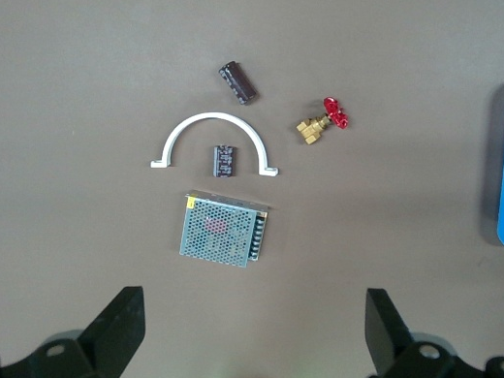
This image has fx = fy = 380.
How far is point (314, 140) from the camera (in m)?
0.572
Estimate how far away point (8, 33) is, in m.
0.582
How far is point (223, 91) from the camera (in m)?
0.586
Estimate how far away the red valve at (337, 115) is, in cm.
55.4
